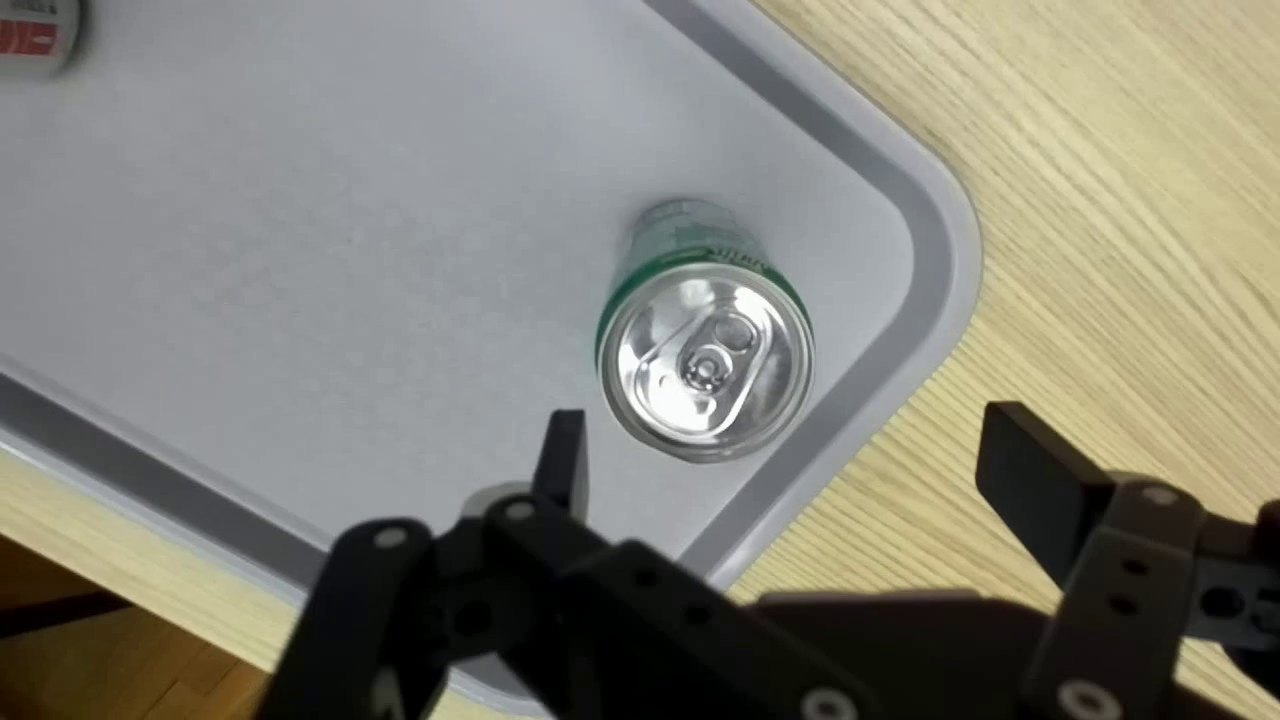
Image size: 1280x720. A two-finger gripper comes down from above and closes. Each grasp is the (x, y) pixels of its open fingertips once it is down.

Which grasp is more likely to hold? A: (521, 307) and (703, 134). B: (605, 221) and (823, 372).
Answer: B

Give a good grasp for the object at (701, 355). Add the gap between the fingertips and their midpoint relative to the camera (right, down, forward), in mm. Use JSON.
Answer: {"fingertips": [[565, 349], [833, 298]], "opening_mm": 78, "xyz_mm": [15, -8, 210]}

